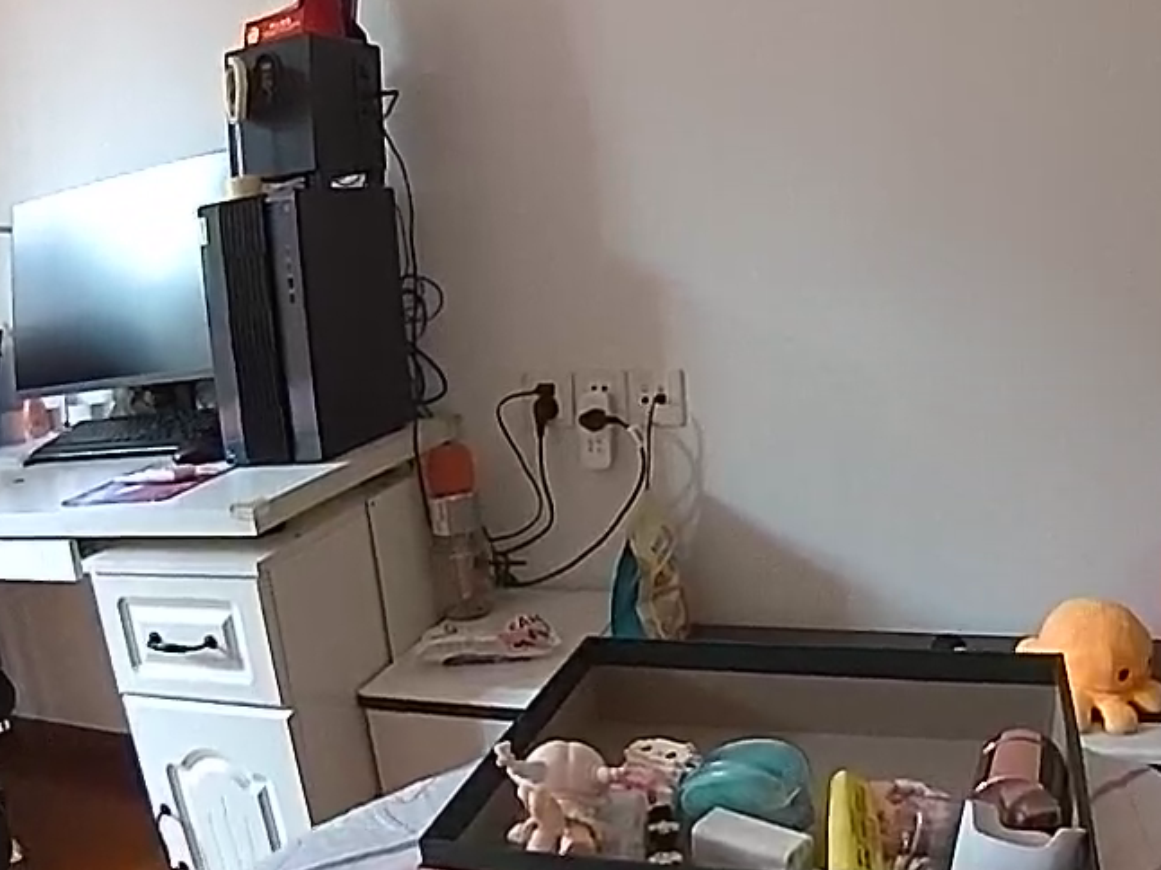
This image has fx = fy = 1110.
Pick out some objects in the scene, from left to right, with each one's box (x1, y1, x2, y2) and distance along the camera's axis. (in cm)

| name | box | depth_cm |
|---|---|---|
| computer monitor | [11, 153, 228, 395] | 159.0 |
| black computer tower | [203, 183, 413, 466] | 137.1 |
| black computer tower | [226, 34, 385, 183] | 132.0 |
| white toy figurine | [494, 739, 609, 856] | 47.2 |
| teal round container | [676, 737, 812, 830] | 51.0 |

